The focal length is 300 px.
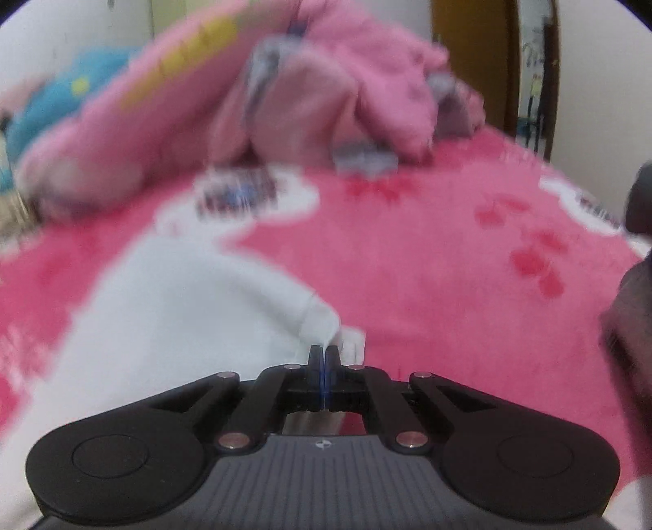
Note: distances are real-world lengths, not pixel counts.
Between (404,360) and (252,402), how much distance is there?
0.419ft

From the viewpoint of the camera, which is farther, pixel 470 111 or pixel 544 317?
pixel 470 111

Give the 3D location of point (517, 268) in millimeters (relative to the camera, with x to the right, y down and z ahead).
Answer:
(183, -12, 246)

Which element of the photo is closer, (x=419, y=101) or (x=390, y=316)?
(x=390, y=316)

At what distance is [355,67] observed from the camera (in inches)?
15.86

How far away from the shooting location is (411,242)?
0.945ft

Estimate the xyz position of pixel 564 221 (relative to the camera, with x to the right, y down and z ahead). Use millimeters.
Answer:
(320, -77, 307)

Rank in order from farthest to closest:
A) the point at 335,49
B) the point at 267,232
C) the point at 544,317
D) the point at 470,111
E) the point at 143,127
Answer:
the point at 470,111, the point at 335,49, the point at 143,127, the point at 267,232, the point at 544,317

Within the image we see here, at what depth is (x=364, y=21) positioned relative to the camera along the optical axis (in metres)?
0.433

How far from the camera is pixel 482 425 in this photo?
0.059m

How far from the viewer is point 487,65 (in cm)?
163.1

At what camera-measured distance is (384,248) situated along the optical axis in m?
0.281

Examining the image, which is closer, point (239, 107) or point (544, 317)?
point (544, 317)

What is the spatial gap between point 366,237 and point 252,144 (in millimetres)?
274

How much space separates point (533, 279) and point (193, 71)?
0.542 meters

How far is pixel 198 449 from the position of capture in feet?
0.173

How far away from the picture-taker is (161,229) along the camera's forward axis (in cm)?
35.8

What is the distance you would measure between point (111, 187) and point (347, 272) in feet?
1.434

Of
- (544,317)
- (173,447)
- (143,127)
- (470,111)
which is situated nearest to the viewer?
(173,447)

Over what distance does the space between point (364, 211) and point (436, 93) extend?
15.85 inches

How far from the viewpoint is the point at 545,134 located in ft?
4.036

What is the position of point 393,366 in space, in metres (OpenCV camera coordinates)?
(0.043, 0.052, 0.178)

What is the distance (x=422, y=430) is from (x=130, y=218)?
1.624 ft
